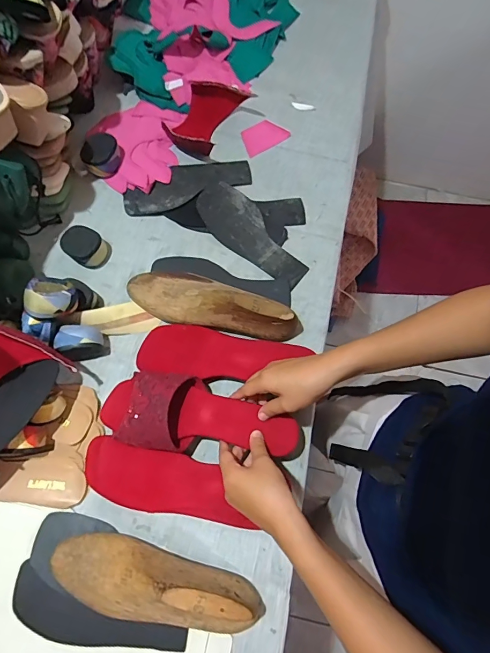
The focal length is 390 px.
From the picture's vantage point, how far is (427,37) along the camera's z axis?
1.11m

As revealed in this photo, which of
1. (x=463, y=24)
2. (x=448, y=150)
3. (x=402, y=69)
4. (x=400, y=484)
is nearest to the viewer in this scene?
(x=400, y=484)

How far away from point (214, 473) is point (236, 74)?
26.48 inches

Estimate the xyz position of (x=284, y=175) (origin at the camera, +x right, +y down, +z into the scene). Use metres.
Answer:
(0.065, -0.251, 0.652)

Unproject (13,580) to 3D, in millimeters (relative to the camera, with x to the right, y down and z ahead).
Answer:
(-277, 303, 471)

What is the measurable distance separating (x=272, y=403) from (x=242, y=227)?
0.29 m

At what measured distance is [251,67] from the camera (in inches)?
28.35

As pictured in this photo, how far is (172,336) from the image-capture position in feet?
1.81

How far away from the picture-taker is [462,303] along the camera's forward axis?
0.41 m

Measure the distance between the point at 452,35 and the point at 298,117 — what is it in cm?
78.4

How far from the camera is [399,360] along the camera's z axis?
1.383 feet

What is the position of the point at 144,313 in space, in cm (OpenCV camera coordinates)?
(-14.5, -1.9, 56.7)

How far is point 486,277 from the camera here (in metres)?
1.43

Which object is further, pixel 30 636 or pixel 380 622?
pixel 30 636

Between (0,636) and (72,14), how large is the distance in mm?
835

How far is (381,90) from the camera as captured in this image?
1272 mm

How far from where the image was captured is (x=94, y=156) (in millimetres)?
605

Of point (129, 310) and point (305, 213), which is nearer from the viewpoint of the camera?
point (129, 310)

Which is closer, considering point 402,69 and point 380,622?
point 380,622

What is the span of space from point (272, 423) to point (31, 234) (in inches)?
17.83

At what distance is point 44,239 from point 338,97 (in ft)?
1.83

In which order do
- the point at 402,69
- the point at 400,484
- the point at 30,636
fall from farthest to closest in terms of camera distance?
the point at 402,69 → the point at 30,636 → the point at 400,484

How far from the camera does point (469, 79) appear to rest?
127.2 cm
